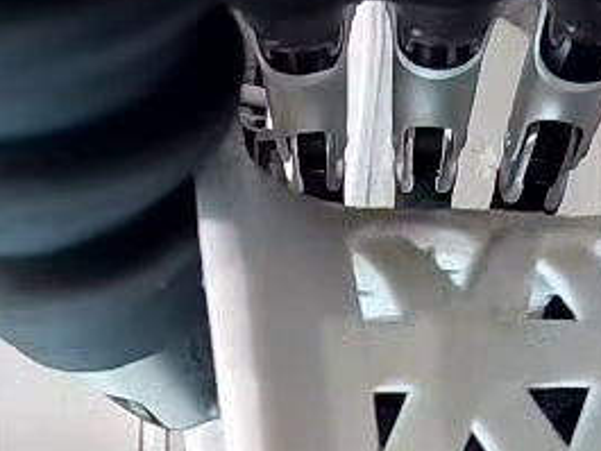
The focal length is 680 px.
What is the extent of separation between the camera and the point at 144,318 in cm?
7.8

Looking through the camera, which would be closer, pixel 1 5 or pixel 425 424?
pixel 1 5

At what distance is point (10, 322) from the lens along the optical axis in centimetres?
7.5

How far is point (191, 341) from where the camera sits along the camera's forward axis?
0.089 metres

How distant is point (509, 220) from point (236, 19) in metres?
0.041

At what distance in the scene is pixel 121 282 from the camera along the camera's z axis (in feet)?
0.234

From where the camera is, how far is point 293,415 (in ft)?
0.212

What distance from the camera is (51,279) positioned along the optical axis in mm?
69

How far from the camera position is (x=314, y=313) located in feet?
0.226

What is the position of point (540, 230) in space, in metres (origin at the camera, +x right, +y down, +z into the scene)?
(0.030, 0.001, 0.086)

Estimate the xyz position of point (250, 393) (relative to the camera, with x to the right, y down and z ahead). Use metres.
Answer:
(-0.005, 0.016, 0.064)

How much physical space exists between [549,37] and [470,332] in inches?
1.67

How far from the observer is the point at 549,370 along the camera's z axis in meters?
0.079

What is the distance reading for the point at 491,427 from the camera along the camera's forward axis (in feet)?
0.241

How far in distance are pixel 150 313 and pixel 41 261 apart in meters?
0.015

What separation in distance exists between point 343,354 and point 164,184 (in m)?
0.024

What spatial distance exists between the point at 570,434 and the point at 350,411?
3.0 cm

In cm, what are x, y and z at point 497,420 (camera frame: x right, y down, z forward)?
(2.2, 2.2, 7.4)
